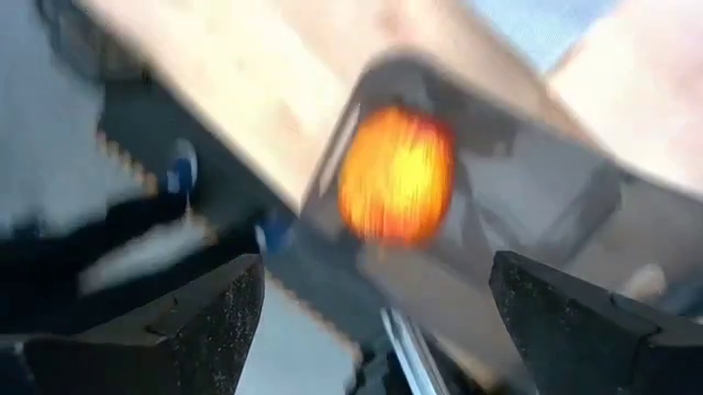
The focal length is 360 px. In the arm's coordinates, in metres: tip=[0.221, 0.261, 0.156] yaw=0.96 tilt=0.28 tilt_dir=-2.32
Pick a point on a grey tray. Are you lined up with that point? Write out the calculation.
Grey tray: at (528, 198)
Where the gripper would land: (419, 173)
Gap right in the picture ~ 0.075 m
Gap up in the picture ~ -0.027 m
Picture right, in the arm's axes = (cos(yaw), sin(yaw)) = (cos(0.96), sin(0.96)) = (0.574, 0.819)
Picture up, in the arm's axes = (-sin(yaw), cos(yaw)) = (-0.819, 0.574)
Move = gap right * picture right + gap up * picture up = 0.075 * (0.574, 0.819) + (-0.027) * (-0.819, 0.574) = (0.065, 0.046) m
New position = tip + move = (0.221, 0.261) + (0.065, 0.046) = (0.286, 0.307) m
Distance to move = sqrt(0.065**2 + 0.046**2) = 0.080 m
Lined up (within 0.02 m)? 0.080 >= 0.02, so no
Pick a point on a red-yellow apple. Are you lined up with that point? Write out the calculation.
Red-yellow apple: at (395, 176)
Where the gripper would land: (419, 173)
Gap right in the picture ~ -0.013 m
Gap up in the picture ~ -0.002 m
Picture right, in the arm's axes = (cos(yaw), sin(yaw)) = (cos(0.96), sin(0.96)) = (0.574, 0.819)
Picture up, in the arm's axes = (-sin(yaw), cos(yaw)) = (-0.819, 0.574)
Move = gap right * picture right + gap up * picture up = -0.013 * (0.574, 0.819) + (-0.002) * (-0.819, 0.574) = (-0.006, -0.012) m
New position = tip + move = (0.221, 0.261) + (-0.006, -0.012) = (0.215, 0.249) m
Distance to move = sqrt((-0.006)**2 + (-0.012)**2) = 0.013 m
Lined up (within 0.02 m)? 0.013 < 0.02, so yes
